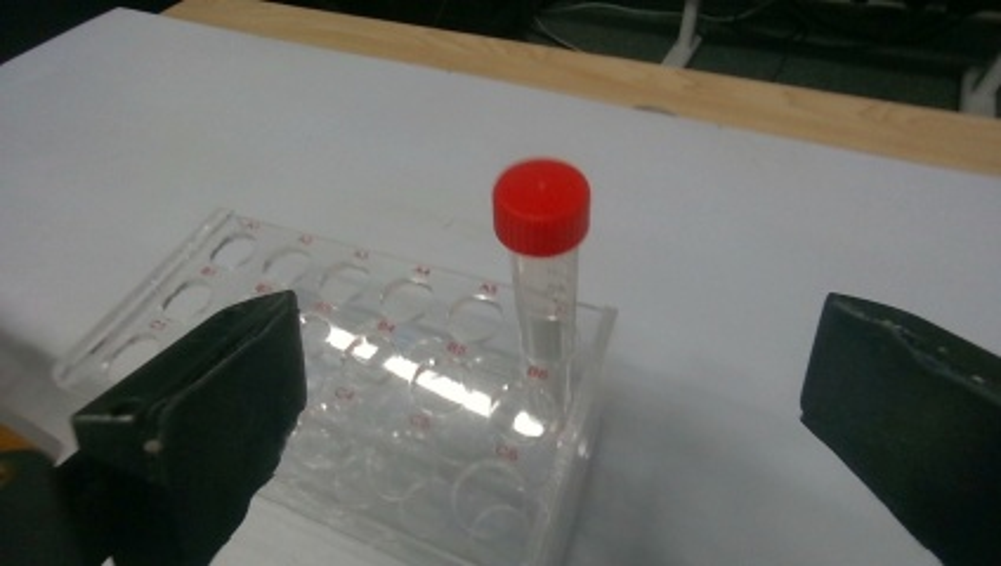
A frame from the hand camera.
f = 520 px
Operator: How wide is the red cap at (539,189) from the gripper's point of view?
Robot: 0.8 in
